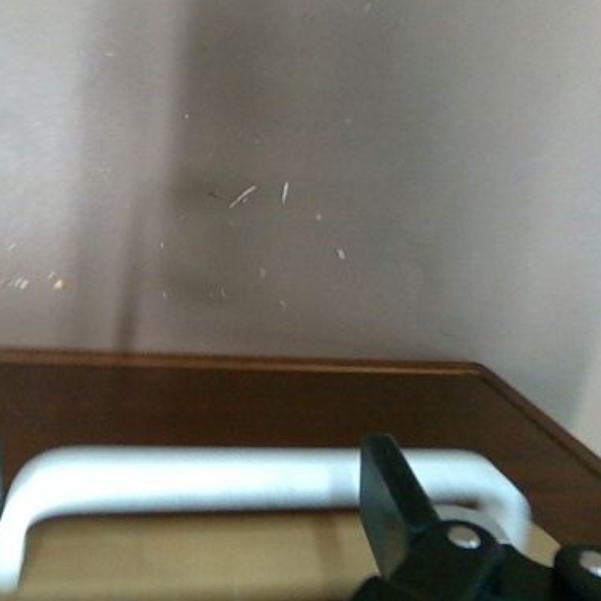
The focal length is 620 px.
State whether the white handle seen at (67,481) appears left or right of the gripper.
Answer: From the hand's current position, the white handle seen at (67,481) is to the left.
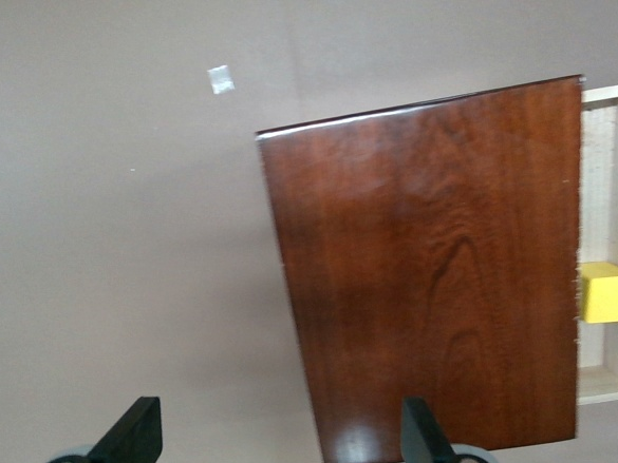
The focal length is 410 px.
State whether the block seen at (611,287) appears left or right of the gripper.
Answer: From the hand's current position, the block seen at (611,287) is to the right.
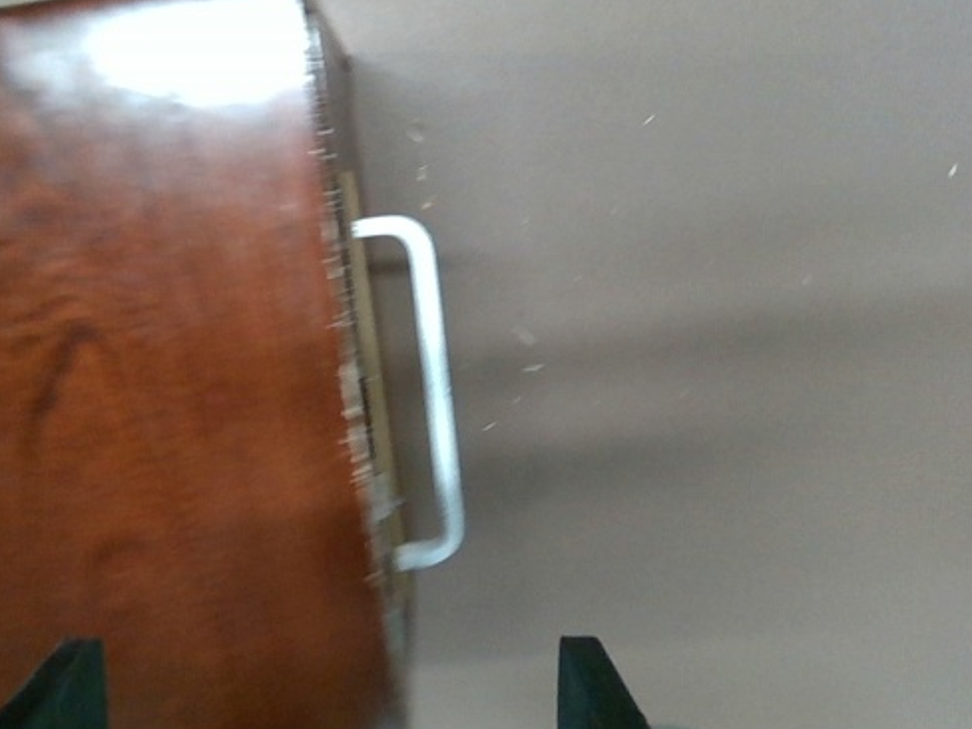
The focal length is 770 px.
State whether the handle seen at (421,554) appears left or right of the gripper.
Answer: From the hand's current position, the handle seen at (421,554) is to the right.
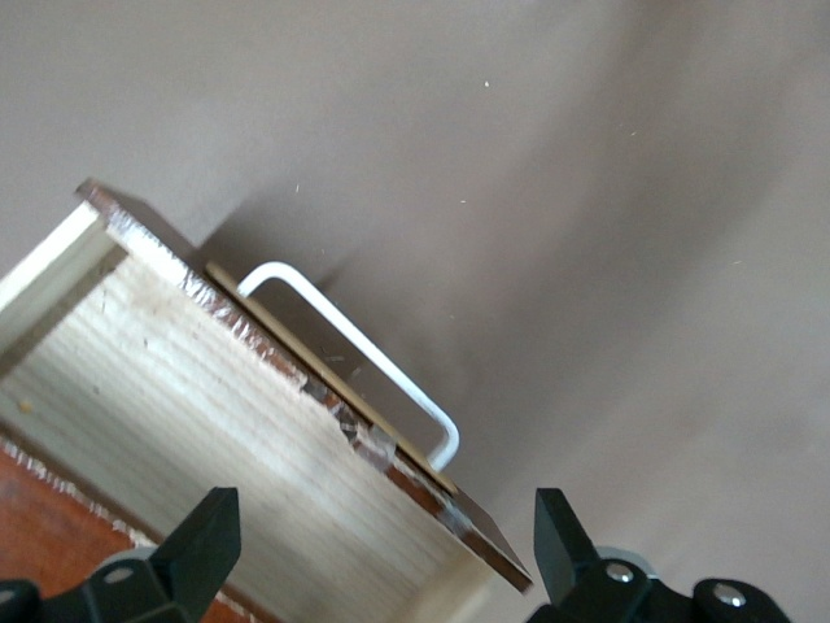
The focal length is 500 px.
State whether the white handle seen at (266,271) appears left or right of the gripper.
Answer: From the hand's current position, the white handle seen at (266,271) is to the left.
